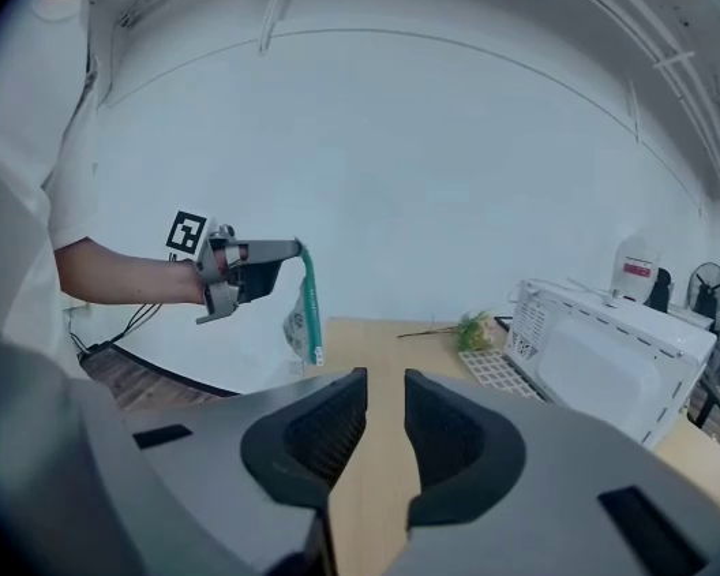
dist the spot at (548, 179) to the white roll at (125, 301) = not in view
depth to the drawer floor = no drawer floor in view
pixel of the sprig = (473, 329)
